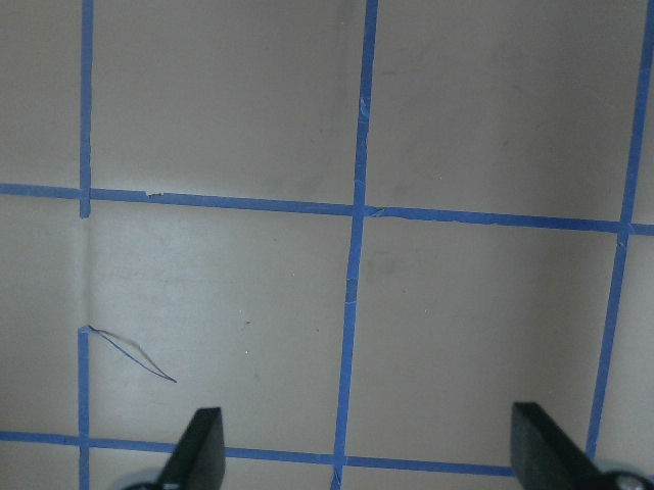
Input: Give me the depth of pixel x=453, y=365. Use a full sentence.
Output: Judging by eye, pixel x=453, y=365 is 17.4 inches from the camera.
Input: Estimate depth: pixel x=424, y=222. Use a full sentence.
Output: The camera is separated from pixel x=424, y=222 by 16.7 inches.
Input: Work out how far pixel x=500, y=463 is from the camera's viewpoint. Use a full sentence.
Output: The camera's distance to pixel x=500, y=463 comes out to 17.8 inches.
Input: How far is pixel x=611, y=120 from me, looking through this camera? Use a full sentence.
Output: The depth of pixel x=611, y=120 is 16.2 inches.
